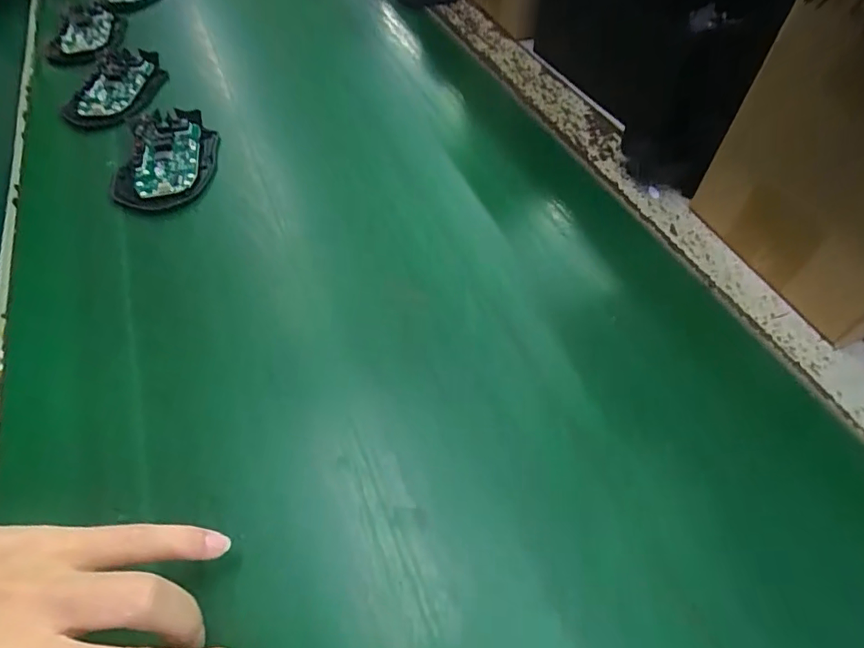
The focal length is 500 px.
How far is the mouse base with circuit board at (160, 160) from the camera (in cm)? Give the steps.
Edges: (116, 170), (217, 170)
Real span ≈ 8.2 cm
Span in the image = 217 − 116 = 101 px
Depth = focal length × real span ÷ span in the image = 500 × 8.2 ÷ 101 = 40.6 cm
